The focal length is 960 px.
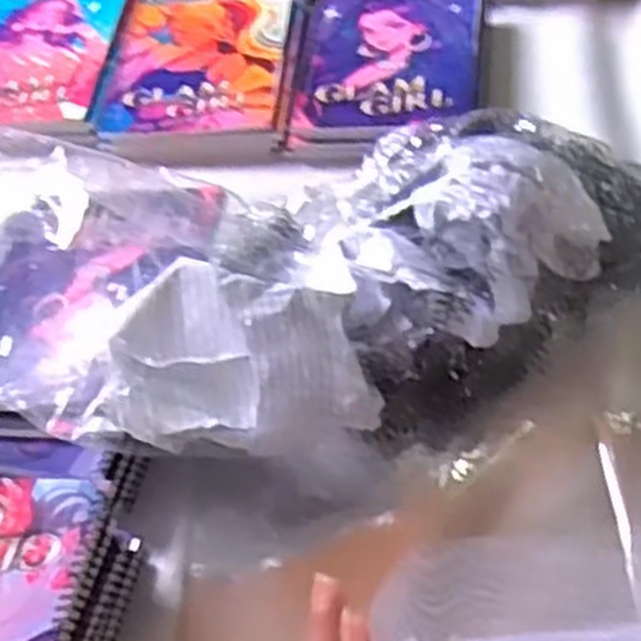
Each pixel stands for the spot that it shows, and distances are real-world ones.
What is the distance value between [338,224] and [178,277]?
0.409 ft

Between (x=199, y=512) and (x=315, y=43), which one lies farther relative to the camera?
(x=315, y=43)

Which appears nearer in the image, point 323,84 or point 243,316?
point 243,316

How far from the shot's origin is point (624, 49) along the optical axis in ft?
2.69

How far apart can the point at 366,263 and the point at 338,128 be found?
208 mm

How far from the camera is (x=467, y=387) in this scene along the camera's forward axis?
0.59 metres

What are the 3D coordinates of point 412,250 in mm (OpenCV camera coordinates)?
(59, -45, 617)

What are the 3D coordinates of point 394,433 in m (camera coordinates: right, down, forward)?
(0.047, 0.072, 0.602)

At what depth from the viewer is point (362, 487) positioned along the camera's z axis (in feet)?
2.01

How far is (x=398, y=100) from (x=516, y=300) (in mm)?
255

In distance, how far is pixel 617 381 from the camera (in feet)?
1.99

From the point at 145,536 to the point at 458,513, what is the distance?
0.19 metres

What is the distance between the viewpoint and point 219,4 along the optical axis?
0.91m

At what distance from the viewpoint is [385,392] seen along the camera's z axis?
587 millimetres

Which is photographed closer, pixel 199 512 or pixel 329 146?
pixel 199 512

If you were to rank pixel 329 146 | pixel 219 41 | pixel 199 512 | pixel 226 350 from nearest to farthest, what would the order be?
pixel 226 350
pixel 199 512
pixel 329 146
pixel 219 41

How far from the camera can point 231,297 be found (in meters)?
0.56

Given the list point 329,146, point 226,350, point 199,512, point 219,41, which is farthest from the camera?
point 219,41

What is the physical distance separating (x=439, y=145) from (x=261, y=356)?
0.21 metres

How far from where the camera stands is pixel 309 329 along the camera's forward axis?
556 mm

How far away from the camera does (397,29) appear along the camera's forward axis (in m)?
0.84

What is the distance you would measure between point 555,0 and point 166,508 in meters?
0.59

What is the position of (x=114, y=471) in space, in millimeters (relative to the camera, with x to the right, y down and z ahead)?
(-123, 90, 575)
